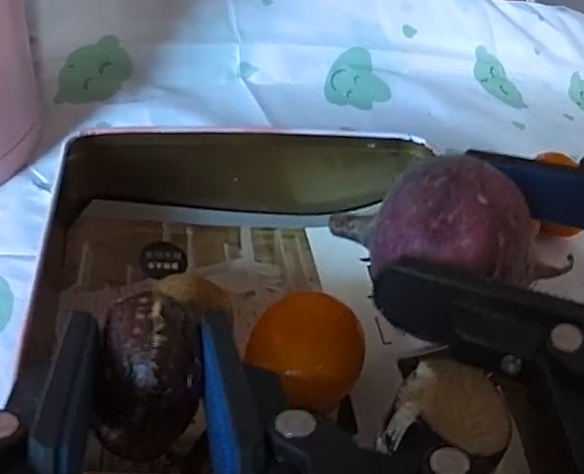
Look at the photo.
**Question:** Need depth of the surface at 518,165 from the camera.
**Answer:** ~0.145 m

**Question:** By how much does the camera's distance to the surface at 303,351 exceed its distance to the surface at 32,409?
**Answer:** ~0.064 m

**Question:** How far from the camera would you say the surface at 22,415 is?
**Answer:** ~0.075 m

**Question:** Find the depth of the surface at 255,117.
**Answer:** ~0.283 m

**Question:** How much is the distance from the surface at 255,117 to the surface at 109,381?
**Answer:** ~0.209 m

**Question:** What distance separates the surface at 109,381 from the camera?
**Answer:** ~0.099 m

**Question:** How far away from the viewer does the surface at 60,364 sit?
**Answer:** ~0.088 m

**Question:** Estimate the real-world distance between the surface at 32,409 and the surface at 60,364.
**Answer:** ~0.012 m

